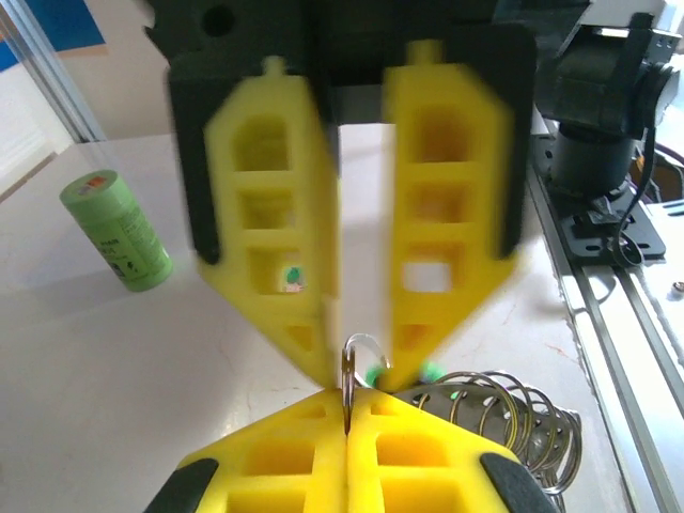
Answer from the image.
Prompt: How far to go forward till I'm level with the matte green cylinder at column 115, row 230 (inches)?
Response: 10.2 inches

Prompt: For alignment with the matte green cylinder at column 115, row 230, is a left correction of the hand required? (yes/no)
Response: yes

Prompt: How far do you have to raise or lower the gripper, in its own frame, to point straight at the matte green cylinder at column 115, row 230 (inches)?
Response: down 2.5 inches

